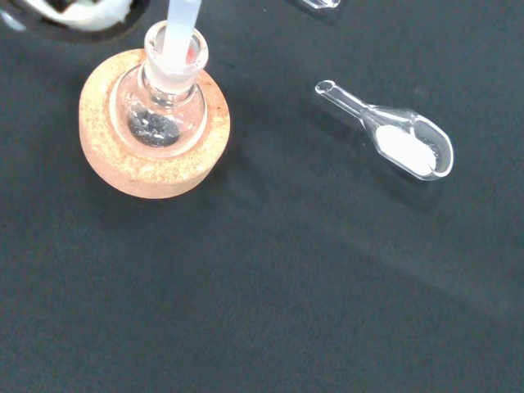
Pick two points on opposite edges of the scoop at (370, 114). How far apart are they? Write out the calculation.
Real size: about 10.7 cm
Edges: (321, 82), (451, 168)
Size in pixels = sqrt((451 - 321)^2 + (168 - 82)^2) = 156 px
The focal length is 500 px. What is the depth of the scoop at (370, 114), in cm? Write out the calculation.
Distance = focal length * real size / size in pixels = 500 * 10.7 / 156 = 34.3 cm
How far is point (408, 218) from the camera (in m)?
0.339
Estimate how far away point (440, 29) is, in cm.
40.2
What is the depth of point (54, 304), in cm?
25.1
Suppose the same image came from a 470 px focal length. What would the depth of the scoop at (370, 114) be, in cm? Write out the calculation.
Distance = focal length * real size / size in pixels = 470 * 10.7 / 156 = 32.2 cm
